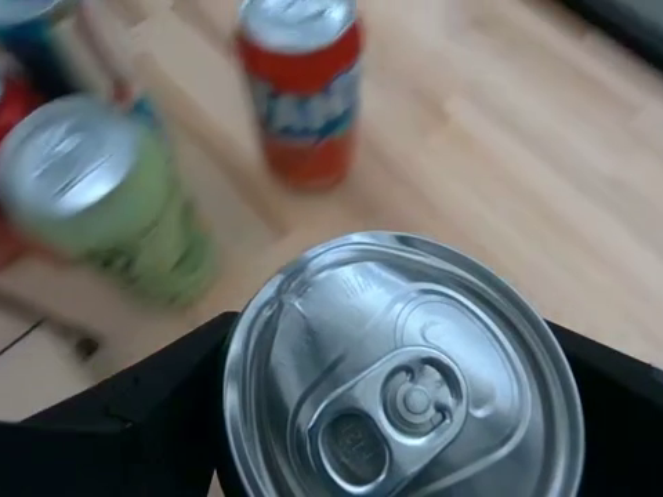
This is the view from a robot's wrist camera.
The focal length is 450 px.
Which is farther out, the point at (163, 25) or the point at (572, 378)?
point at (163, 25)
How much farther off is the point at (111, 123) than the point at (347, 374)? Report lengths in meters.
0.118
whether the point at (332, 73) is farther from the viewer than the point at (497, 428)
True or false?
true
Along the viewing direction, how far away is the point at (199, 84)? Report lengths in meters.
0.349
